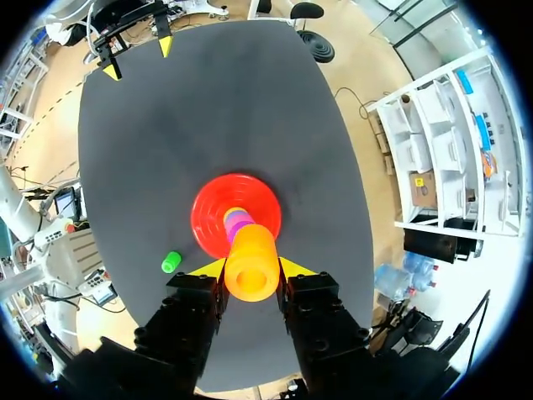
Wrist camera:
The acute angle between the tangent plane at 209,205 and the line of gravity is 87°.
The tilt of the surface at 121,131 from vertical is 90°.
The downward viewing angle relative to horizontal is 78°.
